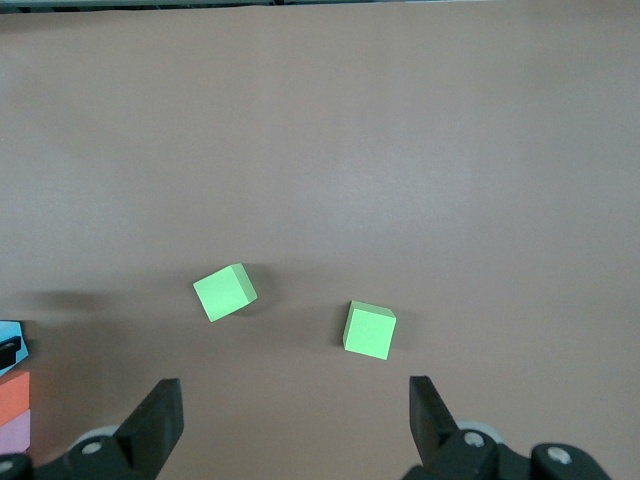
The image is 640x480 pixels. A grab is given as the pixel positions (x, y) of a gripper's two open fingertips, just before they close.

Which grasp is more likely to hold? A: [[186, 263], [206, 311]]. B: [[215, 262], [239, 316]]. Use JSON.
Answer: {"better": "B", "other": "slips"}

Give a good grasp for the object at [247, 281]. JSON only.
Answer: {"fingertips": [[217, 265], [236, 314]]}

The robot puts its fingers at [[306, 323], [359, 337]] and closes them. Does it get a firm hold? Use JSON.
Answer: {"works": false, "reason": "finger_hits_object"}

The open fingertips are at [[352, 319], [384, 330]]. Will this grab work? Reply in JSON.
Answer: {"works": false, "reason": "too_narrow"}

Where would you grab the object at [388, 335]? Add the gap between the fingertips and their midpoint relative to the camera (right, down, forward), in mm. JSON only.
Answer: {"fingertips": [[341, 321], [394, 333]], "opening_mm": 80, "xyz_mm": [66, 125, 562]}

